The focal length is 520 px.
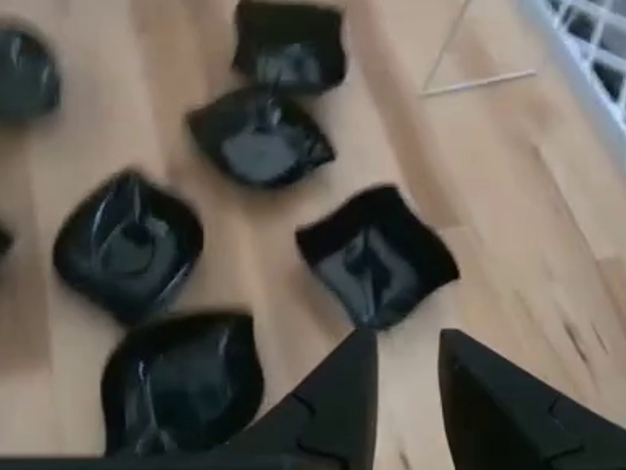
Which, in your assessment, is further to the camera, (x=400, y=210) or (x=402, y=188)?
(x=402, y=188)

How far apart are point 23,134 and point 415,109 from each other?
294mm

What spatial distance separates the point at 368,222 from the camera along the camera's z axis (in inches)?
14.27

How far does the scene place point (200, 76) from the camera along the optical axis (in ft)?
1.386

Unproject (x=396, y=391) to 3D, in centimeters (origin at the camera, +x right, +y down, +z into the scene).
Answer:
(5.4, 10.2, 33.2)

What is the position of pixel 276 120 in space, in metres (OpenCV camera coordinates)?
(-0.025, -0.082, 0.384)

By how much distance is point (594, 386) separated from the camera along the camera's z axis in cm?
35.1

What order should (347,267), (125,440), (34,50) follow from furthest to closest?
(34,50), (347,267), (125,440)

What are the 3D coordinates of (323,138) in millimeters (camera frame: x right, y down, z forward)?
(9, -70, 386)

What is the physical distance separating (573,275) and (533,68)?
212 mm

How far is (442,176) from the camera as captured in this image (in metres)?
0.414

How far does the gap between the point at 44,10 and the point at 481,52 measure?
37.0 centimetres

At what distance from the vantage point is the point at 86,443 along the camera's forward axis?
0.297m

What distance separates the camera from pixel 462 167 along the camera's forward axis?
0.421 meters

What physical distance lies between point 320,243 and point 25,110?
22.4cm

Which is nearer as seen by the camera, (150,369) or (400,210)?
(150,369)

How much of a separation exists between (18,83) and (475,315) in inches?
14.00

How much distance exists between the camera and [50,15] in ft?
1.404

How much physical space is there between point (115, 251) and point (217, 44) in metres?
0.204

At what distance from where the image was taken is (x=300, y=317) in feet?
1.134

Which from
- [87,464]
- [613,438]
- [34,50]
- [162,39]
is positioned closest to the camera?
[87,464]

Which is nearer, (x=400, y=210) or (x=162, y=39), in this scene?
(x=400, y=210)

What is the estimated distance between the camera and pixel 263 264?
0.359 metres
